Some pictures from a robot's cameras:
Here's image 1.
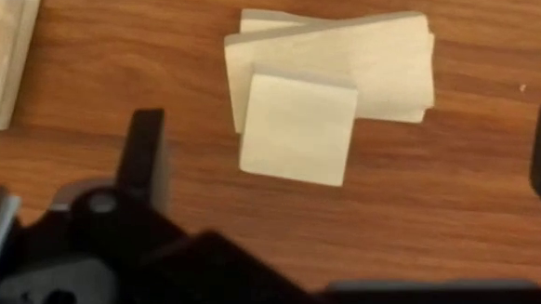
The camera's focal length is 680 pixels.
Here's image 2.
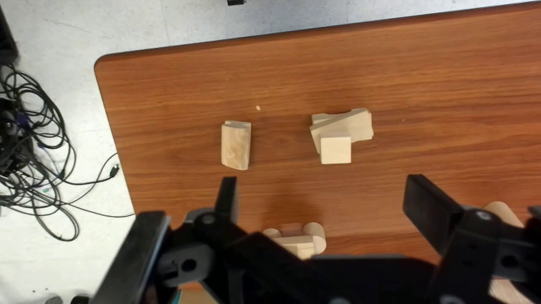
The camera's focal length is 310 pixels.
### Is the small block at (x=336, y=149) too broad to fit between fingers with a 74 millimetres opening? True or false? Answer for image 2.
false

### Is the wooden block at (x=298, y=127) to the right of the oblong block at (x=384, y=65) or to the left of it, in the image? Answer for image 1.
left

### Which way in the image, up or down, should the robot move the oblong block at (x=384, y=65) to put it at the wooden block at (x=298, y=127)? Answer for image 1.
down

